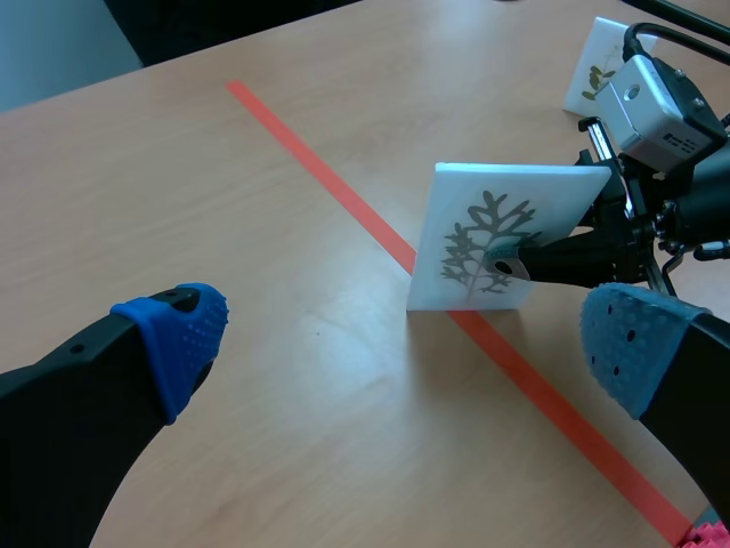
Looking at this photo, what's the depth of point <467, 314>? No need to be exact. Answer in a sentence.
The estimated depth of point <467, 314> from the camera is 345 mm.
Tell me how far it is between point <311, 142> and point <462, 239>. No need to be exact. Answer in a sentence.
The estimated distance from point <462, 239> to point <311, 142> is 245 mm.
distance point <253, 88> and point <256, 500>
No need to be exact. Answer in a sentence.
From point <253, 88> to point <256, 500> it is 436 mm.
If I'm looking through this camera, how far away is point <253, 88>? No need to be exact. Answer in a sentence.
Point <253, 88> sits 514 mm from the camera.
